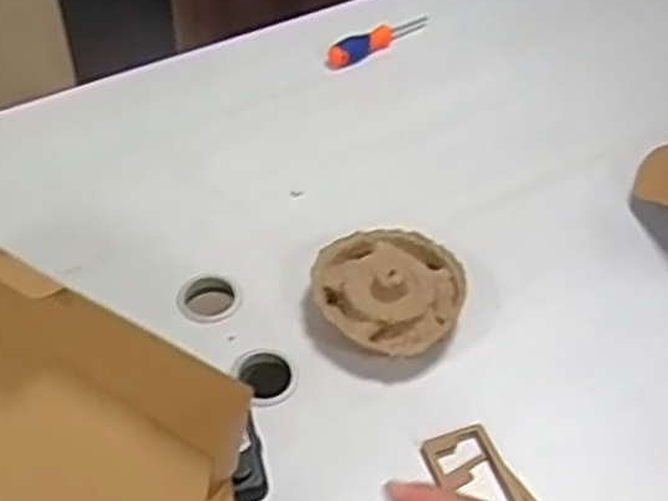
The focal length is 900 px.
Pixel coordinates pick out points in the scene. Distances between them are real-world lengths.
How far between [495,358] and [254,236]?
0.308m

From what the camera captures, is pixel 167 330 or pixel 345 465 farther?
pixel 167 330

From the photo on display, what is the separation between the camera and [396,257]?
978 mm

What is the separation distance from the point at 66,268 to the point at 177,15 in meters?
1.192

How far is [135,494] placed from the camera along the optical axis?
675 mm

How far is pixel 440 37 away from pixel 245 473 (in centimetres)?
71.7

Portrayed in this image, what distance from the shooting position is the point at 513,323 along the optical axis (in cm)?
100.1

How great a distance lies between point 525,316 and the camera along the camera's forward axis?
0.999 m

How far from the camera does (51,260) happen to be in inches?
40.01

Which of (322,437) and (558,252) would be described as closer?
(322,437)

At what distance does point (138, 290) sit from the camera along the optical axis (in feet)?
3.244

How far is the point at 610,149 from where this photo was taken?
3.623 ft

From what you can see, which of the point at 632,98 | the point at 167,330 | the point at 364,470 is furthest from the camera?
the point at 632,98

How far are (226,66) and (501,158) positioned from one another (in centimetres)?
40.7

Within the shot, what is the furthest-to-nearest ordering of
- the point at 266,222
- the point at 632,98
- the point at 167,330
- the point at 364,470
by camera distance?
the point at 632,98, the point at 266,222, the point at 167,330, the point at 364,470

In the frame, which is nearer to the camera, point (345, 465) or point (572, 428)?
point (345, 465)

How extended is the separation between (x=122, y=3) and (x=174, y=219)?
1370 mm

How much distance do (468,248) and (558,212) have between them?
4.65 inches

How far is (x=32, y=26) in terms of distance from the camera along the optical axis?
1798mm

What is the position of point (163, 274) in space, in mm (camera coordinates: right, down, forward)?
(-189, 27, 1006)

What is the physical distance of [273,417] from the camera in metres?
0.871

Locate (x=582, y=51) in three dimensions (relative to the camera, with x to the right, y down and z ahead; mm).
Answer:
(353, -284, 1275)

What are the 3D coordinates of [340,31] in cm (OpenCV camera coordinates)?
(0.9, -31.1, 127.8)
